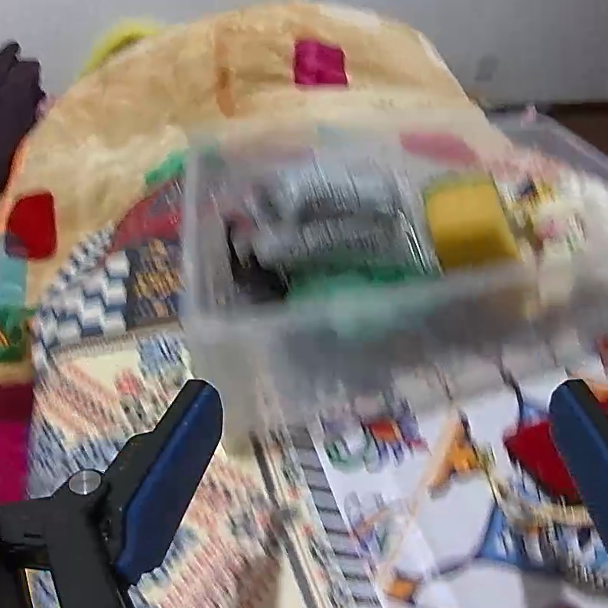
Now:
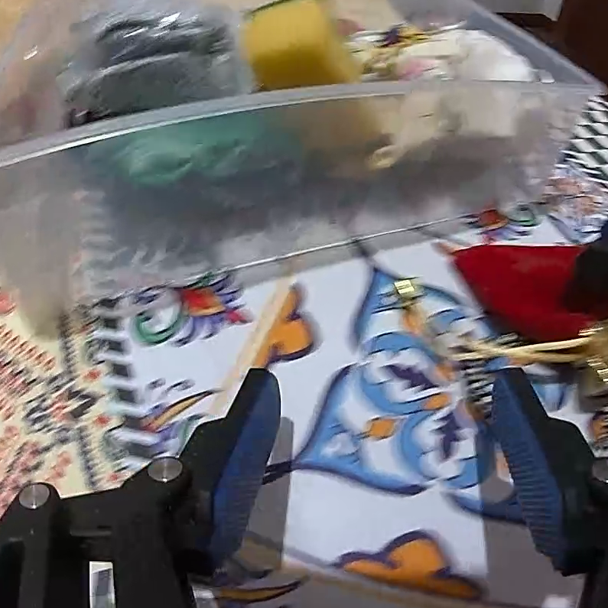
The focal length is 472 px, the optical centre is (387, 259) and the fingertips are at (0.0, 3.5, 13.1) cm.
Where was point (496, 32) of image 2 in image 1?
[607, 179]
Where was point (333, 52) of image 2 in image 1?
[502, 232]
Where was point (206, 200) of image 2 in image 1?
[384, 347]
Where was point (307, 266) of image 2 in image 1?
[465, 395]
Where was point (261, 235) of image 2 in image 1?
[426, 370]
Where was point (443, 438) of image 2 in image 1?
[582, 537]
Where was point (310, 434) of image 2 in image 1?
[483, 537]
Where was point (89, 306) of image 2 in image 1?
[279, 430]
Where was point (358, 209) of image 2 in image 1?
[501, 343]
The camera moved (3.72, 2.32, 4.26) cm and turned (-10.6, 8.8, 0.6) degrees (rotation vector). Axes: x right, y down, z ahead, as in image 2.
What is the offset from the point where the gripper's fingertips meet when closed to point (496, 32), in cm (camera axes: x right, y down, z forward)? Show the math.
Same point in image 1: (607, 179)
Lens distortion: too large to triangulate
Depth ~ 23.9 cm
Right of the camera ~ 6.2 cm
Down from the camera ~ -12.8 cm
Offset = (right, down, depth) - fingertips = (6.2, -12.8, 23.9) - (0.0, 3.5, 13.1) = (6.2, -16.3, 10.8) cm
Would the fingertips close on that exact spot? no
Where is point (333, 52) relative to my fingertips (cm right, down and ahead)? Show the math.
Same point in image 1: (502, 232)
Lens distortion: too large to triangulate
Depth ~ 15.2 cm
Right of the camera ~ -1.9 cm
Down from the camera ~ -7.2 cm
Offset = (right, down, depth) - fingertips = (-1.9, -7.2, 15.2) - (0.0, 3.5, 13.1) = (-1.9, -10.7, 2.1) cm
Would the fingertips close on that exact spot? no
